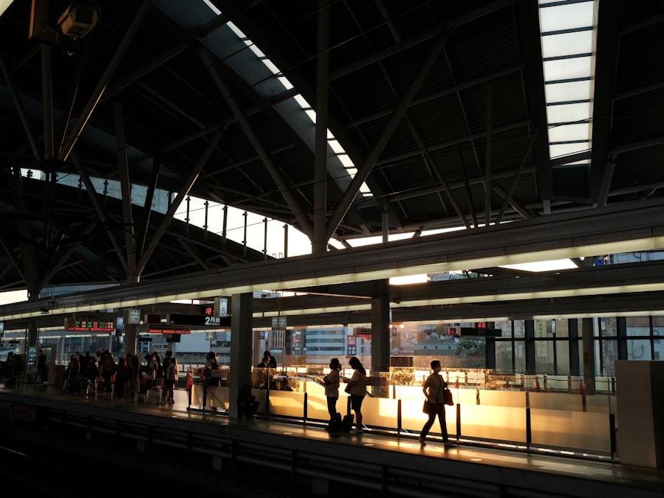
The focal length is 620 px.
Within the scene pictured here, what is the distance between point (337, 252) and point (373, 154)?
4.57 meters

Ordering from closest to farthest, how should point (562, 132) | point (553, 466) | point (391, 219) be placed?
1. point (553, 466)
2. point (562, 132)
3. point (391, 219)

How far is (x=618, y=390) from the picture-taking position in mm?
10064

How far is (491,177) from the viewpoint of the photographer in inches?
986

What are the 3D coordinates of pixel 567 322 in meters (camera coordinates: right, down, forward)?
(13.41, 4.22, 35.55)

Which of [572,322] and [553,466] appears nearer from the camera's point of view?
[553,466]

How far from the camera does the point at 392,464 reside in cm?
1033

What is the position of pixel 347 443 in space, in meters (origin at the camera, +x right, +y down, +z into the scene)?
(0.28, 3.53, 11.31)

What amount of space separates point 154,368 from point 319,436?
1145 centimetres

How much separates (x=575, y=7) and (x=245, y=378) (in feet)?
44.6

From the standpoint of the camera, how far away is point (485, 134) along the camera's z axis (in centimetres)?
2208

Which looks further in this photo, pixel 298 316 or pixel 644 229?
pixel 298 316

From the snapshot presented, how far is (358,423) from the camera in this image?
43.3 feet

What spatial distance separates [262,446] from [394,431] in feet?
9.20

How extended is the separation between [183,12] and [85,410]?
41.4 ft

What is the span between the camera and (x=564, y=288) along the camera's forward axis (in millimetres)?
20103

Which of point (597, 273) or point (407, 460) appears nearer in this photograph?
point (407, 460)

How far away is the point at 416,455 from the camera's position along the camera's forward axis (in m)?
10.1

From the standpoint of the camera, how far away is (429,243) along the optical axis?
42.6 feet

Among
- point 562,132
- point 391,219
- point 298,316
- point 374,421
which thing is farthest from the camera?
point 298,316

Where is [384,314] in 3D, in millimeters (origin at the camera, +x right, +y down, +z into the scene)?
(1939, 2438, 23151)

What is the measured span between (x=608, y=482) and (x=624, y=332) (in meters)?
28.4

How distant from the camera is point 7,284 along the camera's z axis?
59248 mm
